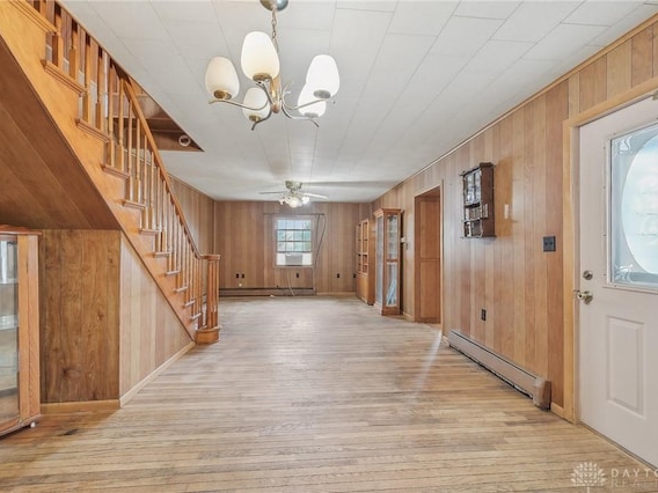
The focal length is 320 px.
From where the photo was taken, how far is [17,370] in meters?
2.04

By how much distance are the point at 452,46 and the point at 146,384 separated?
3393mm

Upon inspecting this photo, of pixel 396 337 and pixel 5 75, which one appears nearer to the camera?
pixel 5 75

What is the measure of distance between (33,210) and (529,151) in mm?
3641

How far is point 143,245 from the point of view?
260cm

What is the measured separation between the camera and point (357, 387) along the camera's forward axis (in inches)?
107

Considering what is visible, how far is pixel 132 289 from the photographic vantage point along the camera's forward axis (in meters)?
2.50

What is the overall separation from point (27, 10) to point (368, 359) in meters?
3.50

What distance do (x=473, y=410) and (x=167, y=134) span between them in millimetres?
4142

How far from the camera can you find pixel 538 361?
2.49 metres

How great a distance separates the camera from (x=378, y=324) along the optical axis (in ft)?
16.4

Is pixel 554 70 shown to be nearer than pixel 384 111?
Yes

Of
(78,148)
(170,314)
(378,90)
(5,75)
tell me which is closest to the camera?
(5,75)

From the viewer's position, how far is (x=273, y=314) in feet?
19.0

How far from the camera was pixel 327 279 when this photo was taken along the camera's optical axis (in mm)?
8406

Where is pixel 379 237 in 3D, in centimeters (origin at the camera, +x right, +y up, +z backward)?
(100, 17, -627)

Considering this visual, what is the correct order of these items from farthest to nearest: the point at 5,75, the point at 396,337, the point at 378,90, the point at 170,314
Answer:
the point at 396,337 > the point at 170,314 > the point at 378,90 > the point at 5,75

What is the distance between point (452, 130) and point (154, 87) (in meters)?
2.68

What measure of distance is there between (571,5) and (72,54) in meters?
2.66

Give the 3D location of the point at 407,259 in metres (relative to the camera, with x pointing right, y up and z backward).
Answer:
(1.37, -0.23, -5.54)

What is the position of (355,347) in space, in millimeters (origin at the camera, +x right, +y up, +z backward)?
(314, -1221, -3818)

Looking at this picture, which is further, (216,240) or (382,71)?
(216,240)

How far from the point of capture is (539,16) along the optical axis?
1.62m
